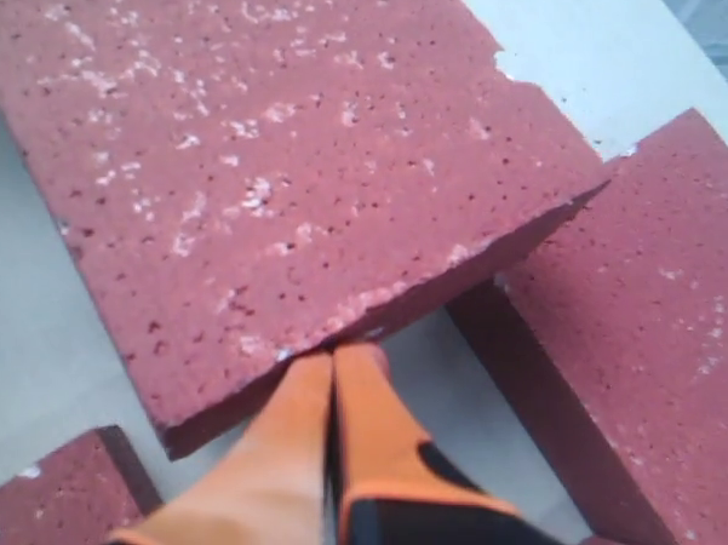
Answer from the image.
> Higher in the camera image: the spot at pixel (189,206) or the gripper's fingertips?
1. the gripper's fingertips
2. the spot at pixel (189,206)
2
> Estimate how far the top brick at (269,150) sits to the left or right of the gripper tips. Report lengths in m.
left by 0.014 metres
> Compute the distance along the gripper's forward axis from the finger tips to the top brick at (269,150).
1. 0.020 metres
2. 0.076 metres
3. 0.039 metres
1
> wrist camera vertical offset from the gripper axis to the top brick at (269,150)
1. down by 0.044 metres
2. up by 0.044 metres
2
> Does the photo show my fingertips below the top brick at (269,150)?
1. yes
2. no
1
